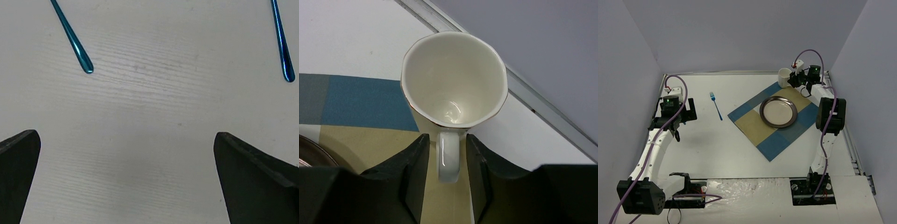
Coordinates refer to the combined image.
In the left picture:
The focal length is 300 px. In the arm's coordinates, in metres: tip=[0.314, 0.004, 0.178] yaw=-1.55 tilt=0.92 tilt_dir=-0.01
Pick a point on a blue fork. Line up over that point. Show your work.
Blue fork: at (273, 8)
Where the gripper would land: (127, 125)
Offset right in the image ≈ 0.155 m
Offset up in the image ≈ 0.125 m
Image right, in the arm's axes = (cos(yaw), sin(yaw)) = (cos(-1.55), sin(-1.55)) = (0.021, -1.000)
Image up, in the arm's axes = (-sin(yaw), cos(yaw)) = (1.000, 0.021)
Move = offset right · image right + offset up · image up = 0.155 · (0.021, -1.000) + 0.125 · (1.000, 0.021) = (0.128, -0.152) m
Goal = tip + move = (0.314, 0.004) + (0.128, -0.152) = (0.442, -0.148) m
Length of the move = √(0.128² + (-0.152)²) = 0.199 m
Lined up before the move (within 0.02 m)? 0.199 ≥ 0.02, so no
